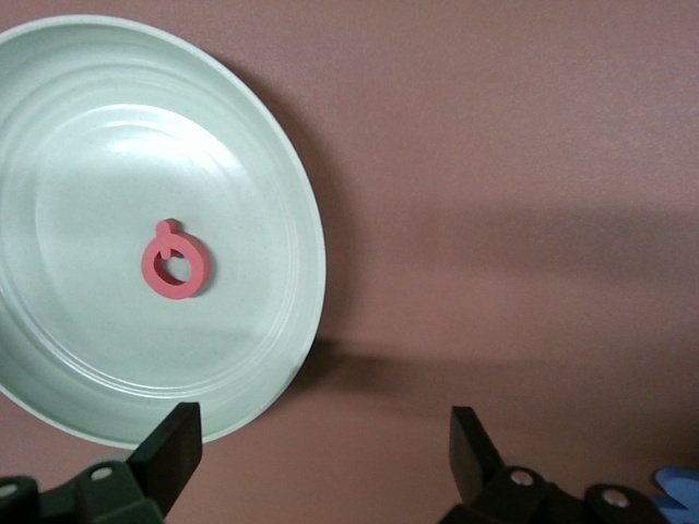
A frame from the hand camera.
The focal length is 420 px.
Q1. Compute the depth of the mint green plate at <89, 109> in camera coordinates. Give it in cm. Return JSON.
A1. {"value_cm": 19.7}

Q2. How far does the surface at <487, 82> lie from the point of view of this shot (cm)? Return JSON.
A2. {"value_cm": 18.0}

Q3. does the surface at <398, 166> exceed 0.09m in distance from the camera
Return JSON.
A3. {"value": true}

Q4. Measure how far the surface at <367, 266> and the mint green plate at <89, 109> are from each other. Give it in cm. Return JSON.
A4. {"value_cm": 15.1}

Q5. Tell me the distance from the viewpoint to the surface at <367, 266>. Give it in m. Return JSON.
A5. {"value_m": 0.204}

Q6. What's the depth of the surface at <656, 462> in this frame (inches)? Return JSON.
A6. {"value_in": 8.4}

